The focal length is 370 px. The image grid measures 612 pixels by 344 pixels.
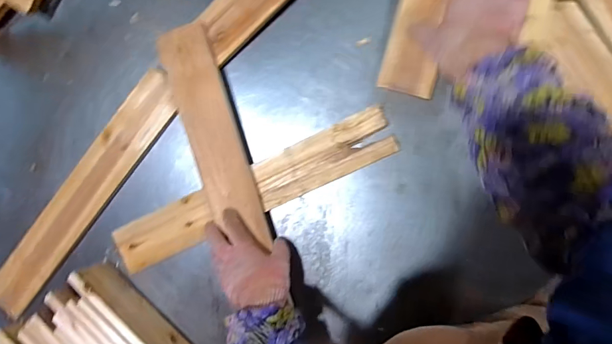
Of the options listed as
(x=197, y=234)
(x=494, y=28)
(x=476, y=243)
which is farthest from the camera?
(x=197, y=234)

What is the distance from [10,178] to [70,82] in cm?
20.6

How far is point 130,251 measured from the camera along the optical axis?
613 millimetres

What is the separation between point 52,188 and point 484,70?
2.318 ft

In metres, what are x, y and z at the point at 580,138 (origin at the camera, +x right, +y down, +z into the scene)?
(0.251, -0.031, 0.338)

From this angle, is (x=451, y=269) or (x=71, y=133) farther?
(x=71, y=133)

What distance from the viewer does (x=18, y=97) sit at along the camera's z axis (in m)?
0.629

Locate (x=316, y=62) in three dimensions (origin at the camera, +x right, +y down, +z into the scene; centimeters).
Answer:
(1.8, -17.6, 59.7)

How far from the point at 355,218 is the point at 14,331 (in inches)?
22.04

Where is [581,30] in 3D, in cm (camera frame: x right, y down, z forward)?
(38.3, -19.6, 51.2)

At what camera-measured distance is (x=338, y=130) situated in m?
0.567

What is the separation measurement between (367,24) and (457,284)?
0.418 metres

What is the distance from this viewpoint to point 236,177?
0.574 m

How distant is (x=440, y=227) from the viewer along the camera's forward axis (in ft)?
1.859

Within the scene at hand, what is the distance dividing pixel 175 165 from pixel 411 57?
1.345 ft

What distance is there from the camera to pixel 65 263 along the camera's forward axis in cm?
63.7

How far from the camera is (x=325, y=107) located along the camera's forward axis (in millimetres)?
594

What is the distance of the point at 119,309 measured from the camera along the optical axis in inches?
22.29

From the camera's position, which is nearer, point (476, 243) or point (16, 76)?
point (476, 243)

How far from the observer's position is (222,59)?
583 millimetres

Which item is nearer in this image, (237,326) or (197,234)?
(237,326)

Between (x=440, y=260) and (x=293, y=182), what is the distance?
0.256 m

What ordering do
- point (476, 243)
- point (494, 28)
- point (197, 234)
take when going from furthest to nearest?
1. point (197, 234)
2. point (476, 243)
3. point (494, 28)
